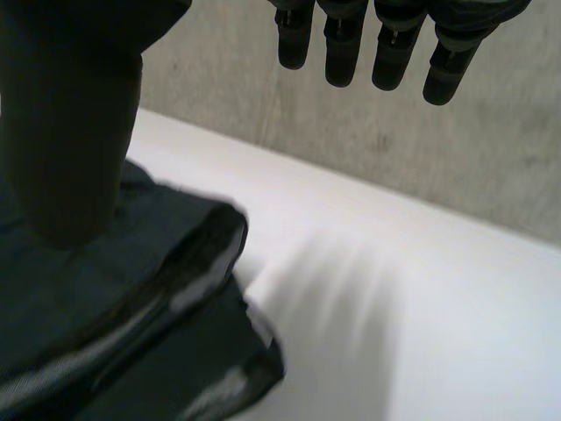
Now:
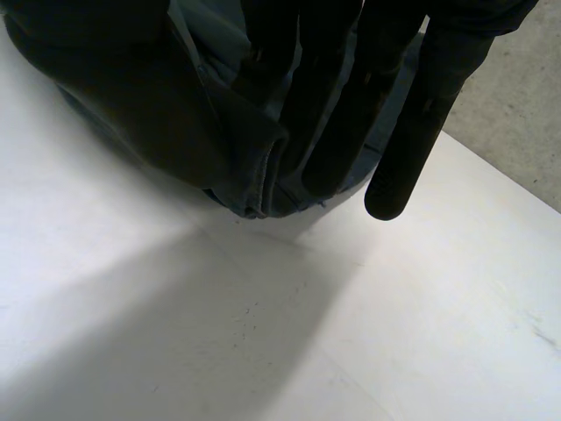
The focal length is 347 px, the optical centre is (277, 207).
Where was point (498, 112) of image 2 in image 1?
[429, 158]
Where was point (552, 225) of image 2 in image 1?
[528, 258]
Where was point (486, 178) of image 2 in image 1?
[443, 228]
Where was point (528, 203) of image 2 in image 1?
[494, 240]
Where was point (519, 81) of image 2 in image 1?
[436, 125]
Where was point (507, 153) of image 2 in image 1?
[454, 193]
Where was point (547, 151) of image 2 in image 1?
[490, 181]
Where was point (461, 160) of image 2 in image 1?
[412, 217]
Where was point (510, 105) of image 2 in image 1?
[438, 148]
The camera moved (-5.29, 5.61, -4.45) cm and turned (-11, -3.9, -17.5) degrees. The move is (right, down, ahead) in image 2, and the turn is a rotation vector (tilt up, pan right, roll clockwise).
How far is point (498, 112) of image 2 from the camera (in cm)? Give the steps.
Match in image 1: (429, 158)
Lens distortion: small
Corrected for the turn = (429, 158) rotated by (11, 3.9, 17.5) degrees = (482, 142)
Disparity in y = 142 - 112 = 30 px
Pixels from centre = 142 - 207 = -65 px
Depth = (focal length · move down - pixels from centre · move ahead) / disparity = (347 · 5.61 - (-65) · (-4.45)) / 30 = (1946.67 - 289.25) / 30 = 1657.42 / 30 = 55.2 cm
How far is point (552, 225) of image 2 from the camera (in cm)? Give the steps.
Match in image 1: (528, 258)
Lens distortion: small
Corrected for the turn = (528, 258) rotated by (11, 3.9, 17.5) degrees = (539, 271)
Disparity in y = 271 - 225 = 46 px
Pixels from centre = 271 - 207 = 64 px
Depth = (focal length · move down - pixels from centre · move ahead) / disparity = (347 · 5.61 - 64 · (-4.45)) / 46 = (1946.67 - (-284.8)) / 46 = 2231.47 / 46 = 48.5 cm
